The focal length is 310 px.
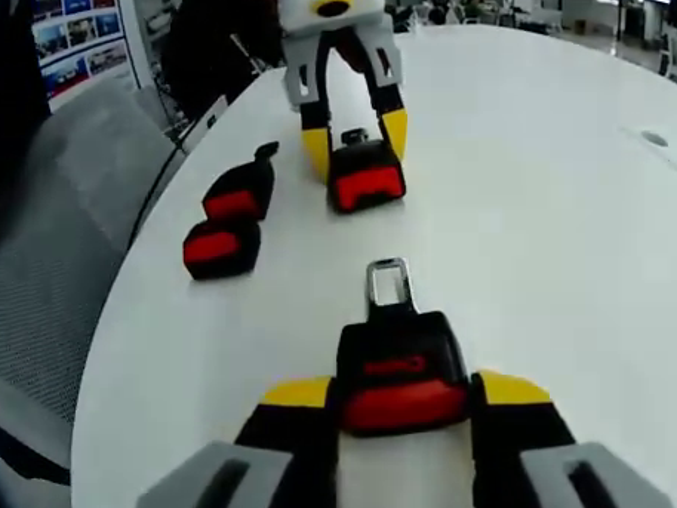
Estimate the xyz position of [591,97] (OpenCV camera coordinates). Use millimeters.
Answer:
(377, -244, 315)

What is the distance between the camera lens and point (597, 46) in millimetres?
2840

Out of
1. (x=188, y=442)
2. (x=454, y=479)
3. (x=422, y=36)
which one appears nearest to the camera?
(x=454, y=479)

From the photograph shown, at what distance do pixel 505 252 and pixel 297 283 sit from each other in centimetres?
12.5

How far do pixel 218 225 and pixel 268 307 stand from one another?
66mm

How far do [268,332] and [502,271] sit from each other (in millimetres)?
133

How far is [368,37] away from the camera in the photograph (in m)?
0.201

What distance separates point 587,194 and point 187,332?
29.8 centimetres

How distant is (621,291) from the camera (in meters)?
0.119

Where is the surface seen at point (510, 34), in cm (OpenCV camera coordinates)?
(61.3, -84.1, 83.7)

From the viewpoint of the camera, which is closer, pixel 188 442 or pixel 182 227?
pixel 188 442

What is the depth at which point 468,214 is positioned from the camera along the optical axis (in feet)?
0.635

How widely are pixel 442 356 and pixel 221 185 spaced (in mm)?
206

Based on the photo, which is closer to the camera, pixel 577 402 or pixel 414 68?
pixel 577 402

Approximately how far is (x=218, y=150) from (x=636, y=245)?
469 mm

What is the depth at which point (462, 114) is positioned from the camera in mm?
314

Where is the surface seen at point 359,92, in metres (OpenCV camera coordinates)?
(0.025, -0.255, 0.449)

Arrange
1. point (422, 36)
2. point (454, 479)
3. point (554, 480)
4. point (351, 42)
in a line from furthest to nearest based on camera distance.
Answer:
point (422, 36) → point (351, 42) → point (454, 479) → point (554, 480)

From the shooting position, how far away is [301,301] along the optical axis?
17.6 centimetres

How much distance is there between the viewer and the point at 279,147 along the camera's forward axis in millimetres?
345

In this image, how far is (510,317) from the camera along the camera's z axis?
13.4 centimetres

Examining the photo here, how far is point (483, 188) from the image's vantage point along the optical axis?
0.209 m

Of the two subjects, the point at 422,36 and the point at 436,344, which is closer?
the point at 436,344
